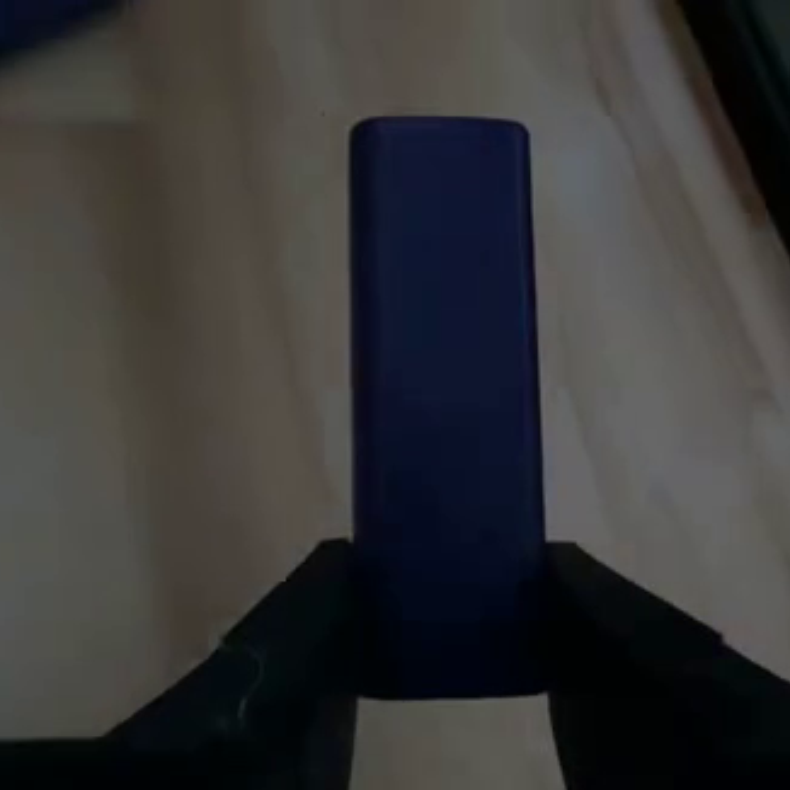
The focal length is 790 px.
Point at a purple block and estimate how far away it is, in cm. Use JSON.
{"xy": [439, 364], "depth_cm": 9.9}
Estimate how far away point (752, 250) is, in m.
0.315
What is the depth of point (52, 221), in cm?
21.6
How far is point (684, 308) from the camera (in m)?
0.291
